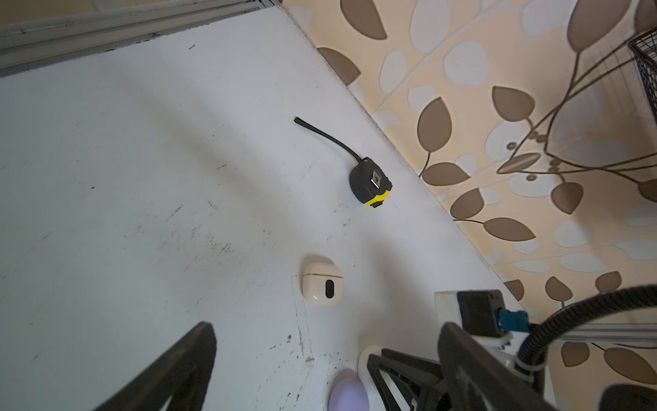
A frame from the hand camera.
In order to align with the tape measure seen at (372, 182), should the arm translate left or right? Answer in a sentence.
Aligning the TCP with the tape measure seen at (372, 182) requires a shift to the right.
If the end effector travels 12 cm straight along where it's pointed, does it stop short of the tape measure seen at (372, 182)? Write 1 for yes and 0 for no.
1
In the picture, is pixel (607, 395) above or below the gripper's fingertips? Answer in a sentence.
In the picture, pixel (607, 395) is below the gripper's fingertips.
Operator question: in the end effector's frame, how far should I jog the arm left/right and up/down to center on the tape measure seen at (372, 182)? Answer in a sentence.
The sideways and vertical offset from the gripper's axis to the tape measure seen at (372, 182) is 7.2 cm to the right and 4.9 cm down.
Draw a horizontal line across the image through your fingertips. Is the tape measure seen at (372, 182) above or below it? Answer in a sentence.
In the image, the tape measure seen at (372, 182) is above the fingertips.
